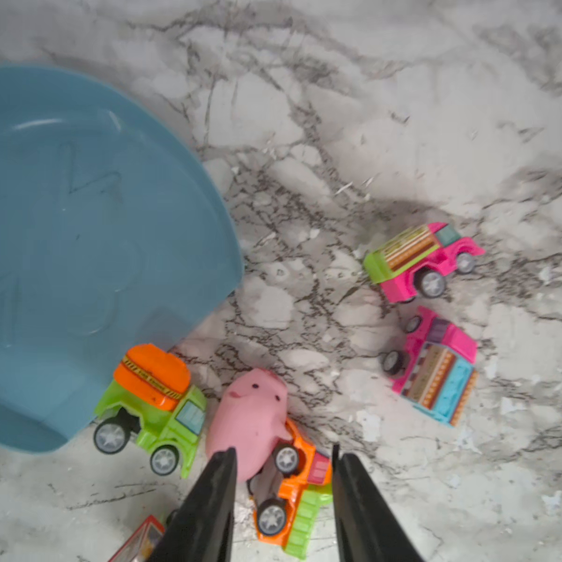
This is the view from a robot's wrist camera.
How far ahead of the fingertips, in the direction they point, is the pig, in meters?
0.034 m
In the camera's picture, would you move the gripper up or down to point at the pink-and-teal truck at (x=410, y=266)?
up
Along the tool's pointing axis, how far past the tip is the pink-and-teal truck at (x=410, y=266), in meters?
0.080 m
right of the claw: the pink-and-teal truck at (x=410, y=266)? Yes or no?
yes
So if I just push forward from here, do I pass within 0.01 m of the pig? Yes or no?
no
